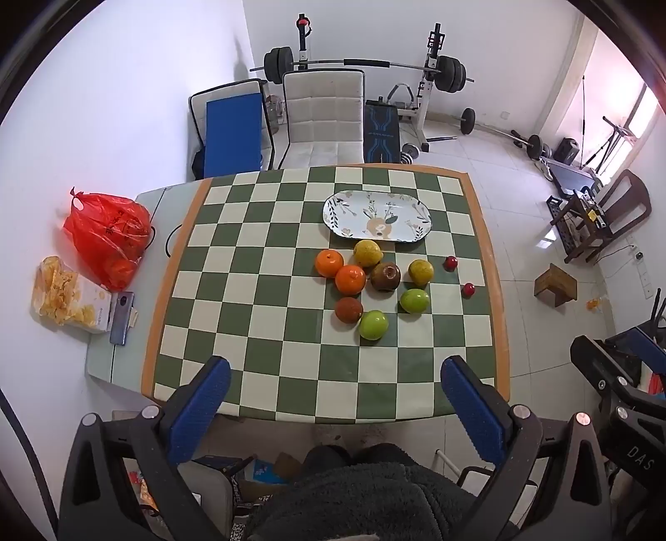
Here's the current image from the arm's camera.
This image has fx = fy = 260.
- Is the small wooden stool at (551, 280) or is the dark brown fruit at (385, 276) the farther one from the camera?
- The small wooden stool.
